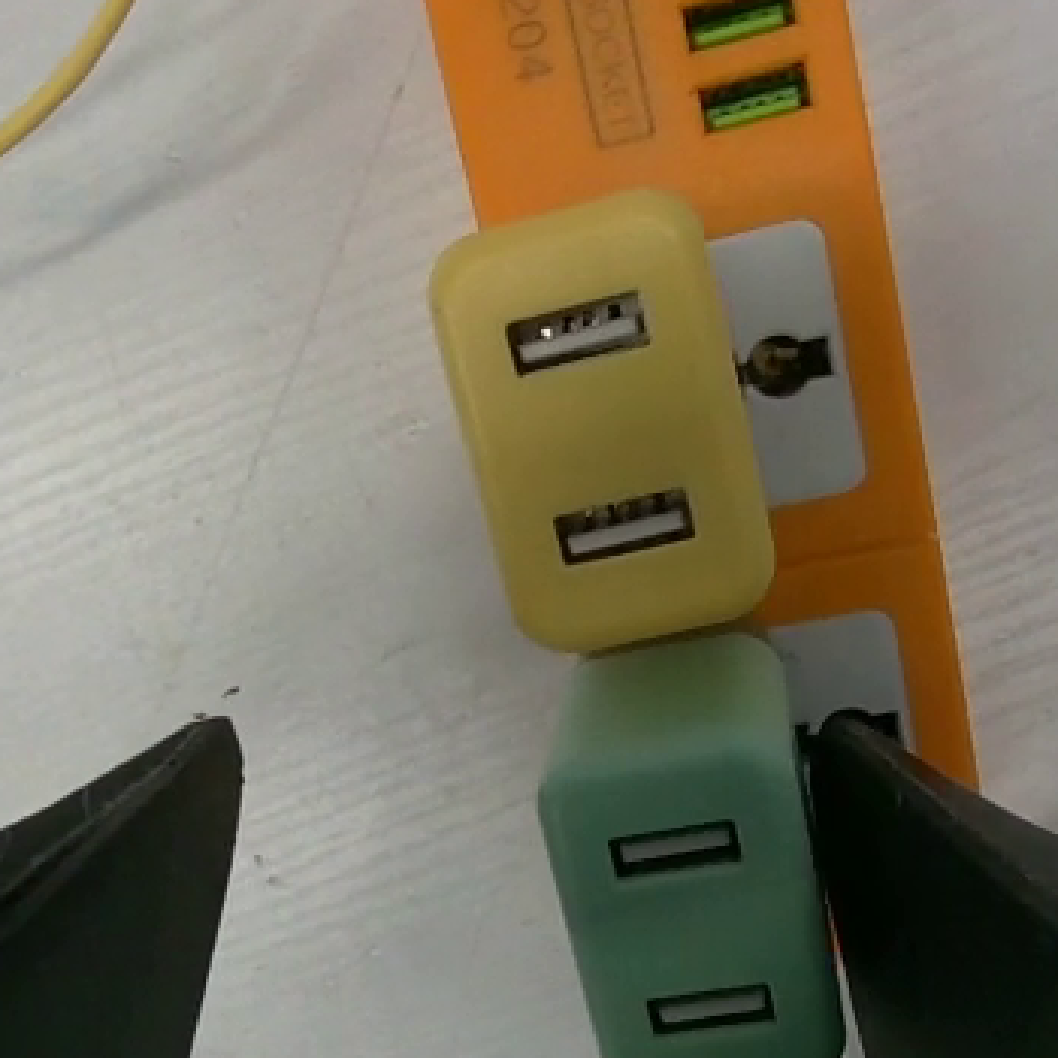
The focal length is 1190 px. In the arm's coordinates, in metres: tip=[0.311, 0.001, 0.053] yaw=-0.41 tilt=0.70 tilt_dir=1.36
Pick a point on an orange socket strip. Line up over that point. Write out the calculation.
Orange socket strip: pixel (663, 16)
Spot straight below the gripper: (573, 668)
Offset right in the picture ~ 0.016 m
Offset up in the picture ~ 0.083 m
Picture right, in the arm's axes = (cos(yaw), sin(yaw)) = (cos(-0.41), sin(-0.41)) = (0.917, -0.399)
Picture up, in the arm's axes = (-sin(yaw), cos(yaw)) = (0.399, 0.917)
Move = offset right * picture right + offset up * picture up = 0.016 * (0.917, -0.399) + 0.083 * (0.399, 0.917) = (0.048, 0.070) m
Goal = tip + move = (0.311, 0.001) + (0.048, 0.070) = (0.359, 0.071) m
Length of the move = sqrt(0.048**2 + 0.070**2) = 0.085 m
Lined up before the move (within 0.02 m)? 0.085 >= 0.02, so no
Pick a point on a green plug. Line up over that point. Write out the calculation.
Green plug: pixel (693, 878)
Spot straight below the gripper: (573, 668)
Offset right in the picture ~ 0.022 m
Offset up in the picture ~ 0.001 m
Picture right, in the arm's axes = (cos(yaw), sin(yaw)) = (cos(-0.41), sin(-0.41)) = (0.917, -0.399)
Picture up, in the arm's axes = (-sin(yaw), cos(yaw)) = (0.399, 0.917)
Move = offset right * picture right + offset up * picture up = 0.022 * (0.917, -0.399) + 0.001 * (0.399, 0.917) = (0.021, -0.008) m
Goal = tip + move = (0.311, 0.001) + (0.021, -0.008) = (0.332, -0.007) m
Length of the move = sqrt(0.021**2 + (-0.008)**2) = 0.022 m
Lined up before the move (within 0.02 m)? 0.022 >= 0.02, so no
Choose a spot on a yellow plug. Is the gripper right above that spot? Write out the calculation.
Yellow plug: pixel (603, 424)
Spot straight below the gripper: (573, 668)
Offset right in the picture ~ 0.013 m
Offset up in the picture ~ 0.042 m
Picture right, in the arm's axes = (cos(yaw), sin(yaw)) = (cos(-0.41), sin(-0.41)) = (0.917, -0.399)
Picture up, in the arm's axes = (-sin(yaw), cos(yaw)) = (0.399, 0.917)
Move = offset right * picture right + offset up * picture up = 0.013 * (0.917, -0.399) + 0.042 * (0.399, 0.917) = (0.029, 0.033) m
Goal = tip + move = (0.311, 0.001) + (0.029, 0.033) = (0.340, 0.034) m
Length of the move = sqrt(0.029**2 + 0.033**2) = 0.044 m
Lined up (within 0.02 m)? 0.044 >= 0.02, so no
